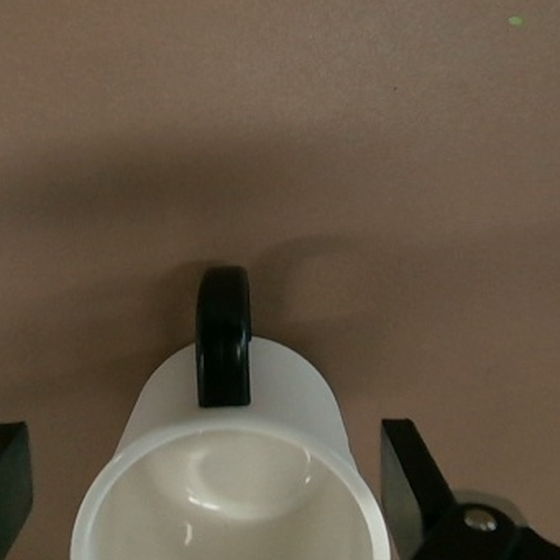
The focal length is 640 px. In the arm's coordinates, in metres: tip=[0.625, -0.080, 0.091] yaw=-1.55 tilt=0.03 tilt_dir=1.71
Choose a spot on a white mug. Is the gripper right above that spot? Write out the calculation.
White mug: at (227, 501)
Going straight down, the gripper lands at: (213, 387)
Error right in the picture ≈ -0.001 m
Error up in the picture ≈ -0.081 m
Picture right, in the arm's axes = (cos(yaw), sin(yaw)) = (cos(-1.55), sin(-1.55)) = (0.021, -1.000)
Picture up, in the arm's axes = (-sin(yaw), cos(yaw)) = (1.000, 0.021)
Move = error right × picture right + error up × picture up = -0.001 × (0.021, -1.000) + (-0.081) × (1.000, 0.021) = (-0.081, -0.001) m
New position = tip + move = (0.625, -0.080) + (-0.081, -0.001) = (0.544, -0.081) m
Length of the move = √((-0.081)² + (-0.001)²) = 0.081 m
Lined up (within 0.02 m)? 0.081 ≥ 0.02, so no
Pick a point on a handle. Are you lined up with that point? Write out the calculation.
Handle: at (222, 304)
Going straight down, the gripper lands at: (213, 387)
Error right in the picture ≈ 0.003 m
Error up in the picture ≈ 0.025 m
Picture right, in the arm's axes = (cos(yaw), sin(yaw)) = (cos(-1.55), sin(-1.55)) = (0.021, -1.000)
Picture up, in the arm's axes = (-sin(yaw), cos(yaw)) = (1.000, 0.021)
Move = error right × picture right + error up × picture up = 0.003 × (0.021, -1.000) + 0.025 × (1.000, 0.021) = (0.025, -0.002) m
New position = tip + move = (0.625, -0.080) + (0.025, -0.002) = (0.650, -0.082) m
Length of the move = √(0.025² + (-0.002)²) = 0.025 m
Lined up (within 0.02 m)? 0.025 ≥ 0.02, so no
